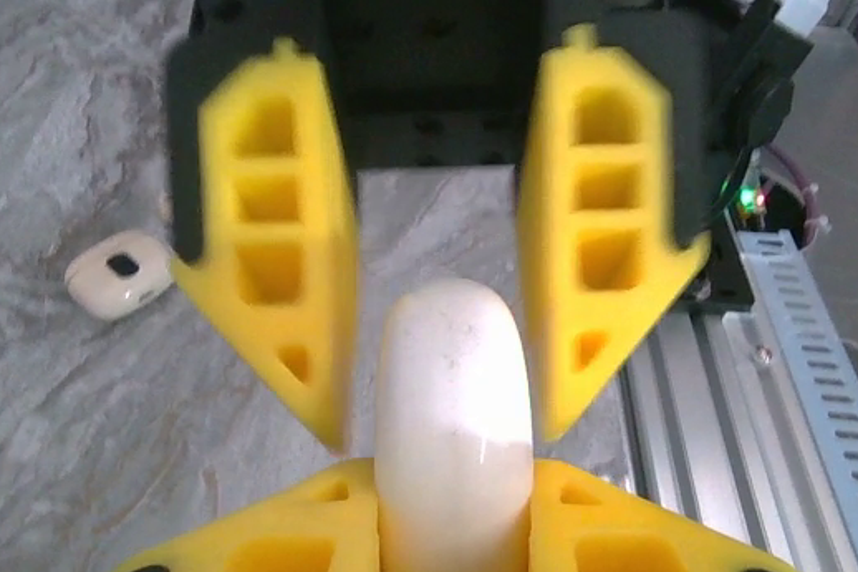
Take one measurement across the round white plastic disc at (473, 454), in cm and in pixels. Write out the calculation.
True span ≈ 1.9 cm
Endpoints: (375, 454), (532, 454)
Apparent span = 532 - 375 = 157 px
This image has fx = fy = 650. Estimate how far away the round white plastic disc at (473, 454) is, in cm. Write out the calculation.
Depth = focal length * true span / apparent span = 650 * 1.9 / 157 = 7.9 cm
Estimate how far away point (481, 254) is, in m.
0.399
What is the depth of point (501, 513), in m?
0.073
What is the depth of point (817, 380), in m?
0.356
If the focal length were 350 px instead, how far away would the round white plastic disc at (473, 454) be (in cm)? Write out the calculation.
Depth = focal length * true span / apparent span = 350 * 1.9 / 157 = 4.2 cm
